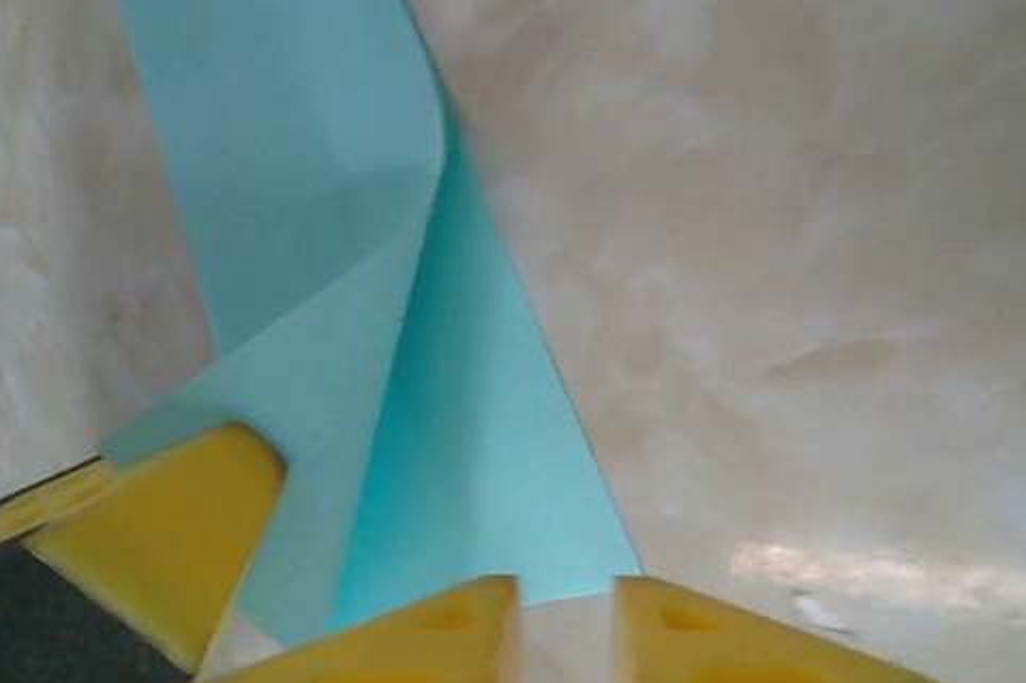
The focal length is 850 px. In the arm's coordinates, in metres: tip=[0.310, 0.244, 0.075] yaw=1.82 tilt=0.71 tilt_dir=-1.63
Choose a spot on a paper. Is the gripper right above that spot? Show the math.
Paper: at (309, 140)
Spot straight below the gripper: (809, 433)
Offset right in the picture ≈ -0.129 m
Offset up in the picture ≈ 0.044 m
Picture right, in the arm's axes = (cos(yaw), sin(yaw)) = (cos(1.82), sin(1.82)) = (-0.247, 0.969)
Picture up, in the arm's axes = (-sin(yaw), cos(yaw)) = (-0.969, -0.247)
Move = offset right · picture right + offset up · picture up = -0.129 · (-0.247, 0.969) + 0.044 · (-0.969, -0.247) = (-0.011, -0.136) m
New position = tip + move = (0.310, 0.244) + (-0.011, -0.136) = (0.299, 0.108) m
Length of the move = √((-0.011)² + (-0.136)²) = 0.136 m
Lined up (within 0.02 m)? 0.136 ≥ 0.02, so no
